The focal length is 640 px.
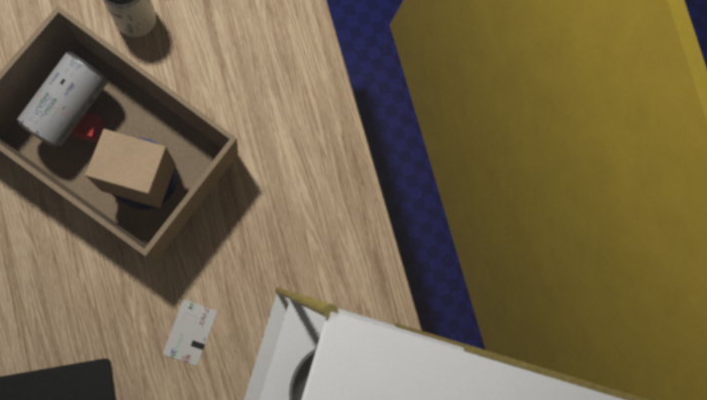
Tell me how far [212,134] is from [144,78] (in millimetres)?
121

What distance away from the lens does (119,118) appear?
960mm

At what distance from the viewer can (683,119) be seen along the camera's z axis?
764 mm

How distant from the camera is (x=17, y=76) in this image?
0.861m

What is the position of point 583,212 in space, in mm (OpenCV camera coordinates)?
(365, 20, 1026)

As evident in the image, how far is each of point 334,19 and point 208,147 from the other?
833 millimetres

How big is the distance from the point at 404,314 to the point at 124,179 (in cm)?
46.6

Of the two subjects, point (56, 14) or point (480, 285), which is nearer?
point (56, 14)

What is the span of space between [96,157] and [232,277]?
0.269 meters

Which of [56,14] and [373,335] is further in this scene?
[56,14]

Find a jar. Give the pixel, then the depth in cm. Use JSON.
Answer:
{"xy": [128, 3], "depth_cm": 87.0}

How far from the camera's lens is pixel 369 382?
13.54 inches

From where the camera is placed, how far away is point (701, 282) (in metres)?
0.806

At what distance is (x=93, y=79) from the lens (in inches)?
34.00

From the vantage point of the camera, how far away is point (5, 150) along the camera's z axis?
0.817m

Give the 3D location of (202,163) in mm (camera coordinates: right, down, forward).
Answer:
(-232, -56, 972)

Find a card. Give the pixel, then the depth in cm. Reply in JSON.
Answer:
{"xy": [190, 332], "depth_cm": 94.1}

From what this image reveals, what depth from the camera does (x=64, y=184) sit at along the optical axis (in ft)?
3.068
